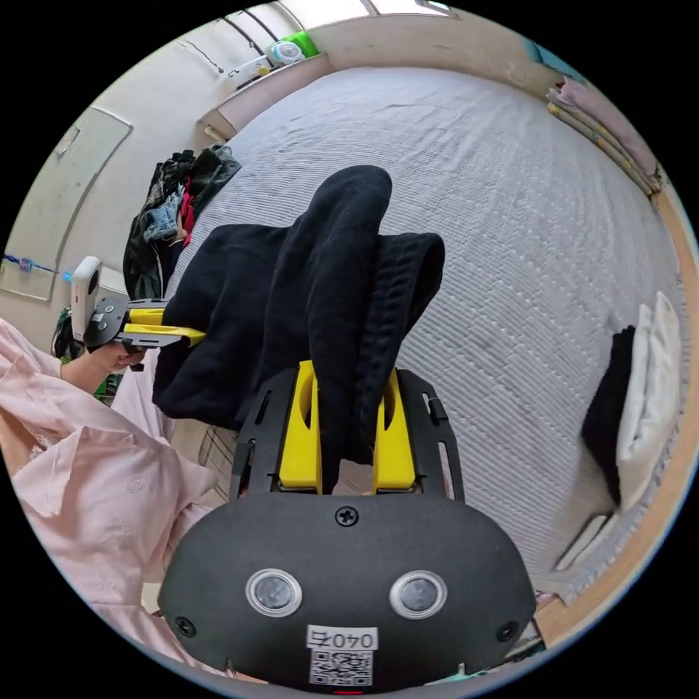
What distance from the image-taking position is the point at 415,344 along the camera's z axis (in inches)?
11.62

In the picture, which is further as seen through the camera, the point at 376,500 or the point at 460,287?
the point at 460,287

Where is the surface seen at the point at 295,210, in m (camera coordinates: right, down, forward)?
(-0.134, -0.346, 0.400)

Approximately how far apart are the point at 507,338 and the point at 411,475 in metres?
0.299

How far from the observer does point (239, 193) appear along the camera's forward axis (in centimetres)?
49.5

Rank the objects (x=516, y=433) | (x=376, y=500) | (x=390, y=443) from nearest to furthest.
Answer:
(x=376, y=500) < (x=390, y=443) < (x=516, y=433)

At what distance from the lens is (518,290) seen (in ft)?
0.840

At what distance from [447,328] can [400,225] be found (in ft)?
0.684

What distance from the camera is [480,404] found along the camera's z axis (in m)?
0.259

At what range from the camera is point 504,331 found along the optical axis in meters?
0.259

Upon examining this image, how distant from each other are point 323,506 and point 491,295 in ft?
1.135

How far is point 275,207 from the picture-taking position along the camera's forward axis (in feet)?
1.386

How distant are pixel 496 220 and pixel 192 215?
95.3 centimetres

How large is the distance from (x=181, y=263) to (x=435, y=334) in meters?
0.822

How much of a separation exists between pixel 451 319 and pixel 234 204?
2.352ft

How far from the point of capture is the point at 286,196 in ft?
1.376

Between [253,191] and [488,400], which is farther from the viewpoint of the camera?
[253,191]

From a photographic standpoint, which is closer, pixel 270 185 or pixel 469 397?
pixel 469 397

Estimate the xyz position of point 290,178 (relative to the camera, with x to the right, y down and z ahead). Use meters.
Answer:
(-0.176, -0.501, 0.430)

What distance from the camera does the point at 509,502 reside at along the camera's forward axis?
220mm

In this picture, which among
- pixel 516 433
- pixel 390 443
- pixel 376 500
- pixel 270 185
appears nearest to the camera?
pixel 376 500

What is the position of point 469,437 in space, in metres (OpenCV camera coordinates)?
(0.170, 0.116, 0.257)

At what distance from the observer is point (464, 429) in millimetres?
261
